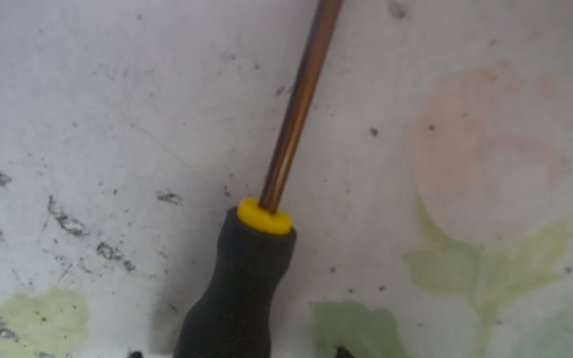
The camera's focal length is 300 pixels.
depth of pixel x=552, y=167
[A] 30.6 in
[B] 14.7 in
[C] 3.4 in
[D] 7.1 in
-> [C] 3.4 in
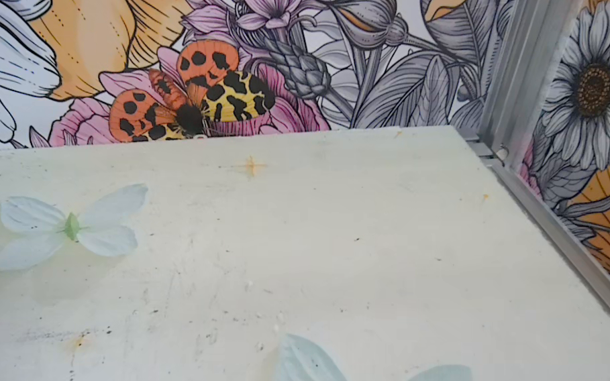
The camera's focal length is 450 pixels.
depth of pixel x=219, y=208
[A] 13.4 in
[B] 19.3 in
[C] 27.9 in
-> [A] 13.4 in
